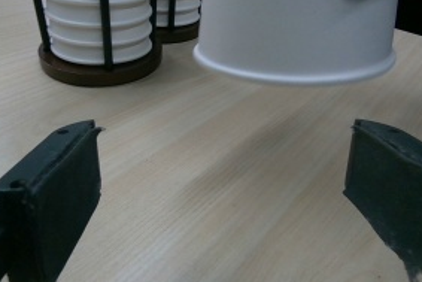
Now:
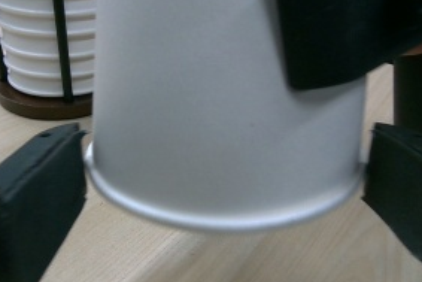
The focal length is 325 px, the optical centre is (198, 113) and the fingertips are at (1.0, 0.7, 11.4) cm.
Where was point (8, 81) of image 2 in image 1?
[51, 51]
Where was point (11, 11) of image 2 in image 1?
out of view
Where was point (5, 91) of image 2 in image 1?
[49, 60]
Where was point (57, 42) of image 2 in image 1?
[100, 12]
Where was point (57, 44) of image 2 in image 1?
[100, 13]
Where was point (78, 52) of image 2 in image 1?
[120, 21]
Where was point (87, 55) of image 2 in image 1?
[127, 25]
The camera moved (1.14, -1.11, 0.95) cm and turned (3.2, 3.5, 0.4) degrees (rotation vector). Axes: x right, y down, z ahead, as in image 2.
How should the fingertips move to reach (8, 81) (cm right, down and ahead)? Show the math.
Same point in image 1: (51, 51)
Lens distortion: small, but there's too little parallax to triangulate reliably
Depth: about 25.7 cm
Right of the camera: about -15.2 cm
Down from the camera: about -2.6 cm
From the fingertips = (right, down, depth) - fingertips = (-15.2, -2.6, 25.7) - (1.0, 0.7, 11.4) = (-16.2, -3.3, 14.3) cm
Between the fingers? no
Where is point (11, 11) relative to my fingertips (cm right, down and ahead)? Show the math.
Same point in image 1: out of view, so can't triangulate
Depth: about 21.1 cm
Right of the camera: about -12.3 cm
Down from the camera: about -6.7 cm
From the fingertips = (right, down, depth) - fingertips = (-12.3, -6.7, 21.1) - (1.0, 0.7, 11.4) = (-13.3, -7.4, 9.7) cm
Between the fingers? no
